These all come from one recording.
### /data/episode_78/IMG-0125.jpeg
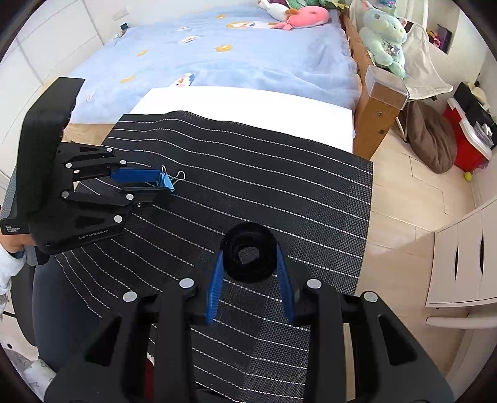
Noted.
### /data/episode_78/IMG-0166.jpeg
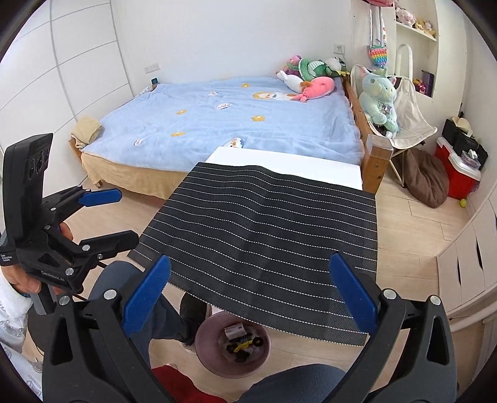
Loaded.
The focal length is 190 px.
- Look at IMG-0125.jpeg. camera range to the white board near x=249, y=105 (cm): 25
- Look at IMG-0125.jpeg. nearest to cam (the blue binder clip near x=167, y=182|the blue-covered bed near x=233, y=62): blue binder clip
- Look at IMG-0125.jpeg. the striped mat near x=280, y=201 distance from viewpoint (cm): 19
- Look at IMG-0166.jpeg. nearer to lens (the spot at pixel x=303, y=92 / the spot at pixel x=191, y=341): spot at pixel x=191, y=341
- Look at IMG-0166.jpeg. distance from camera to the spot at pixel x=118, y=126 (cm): 108
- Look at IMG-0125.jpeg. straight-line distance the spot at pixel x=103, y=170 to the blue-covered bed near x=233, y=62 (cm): 44
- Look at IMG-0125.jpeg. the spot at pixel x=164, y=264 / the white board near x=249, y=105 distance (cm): 23
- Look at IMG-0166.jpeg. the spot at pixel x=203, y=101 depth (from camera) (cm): 114
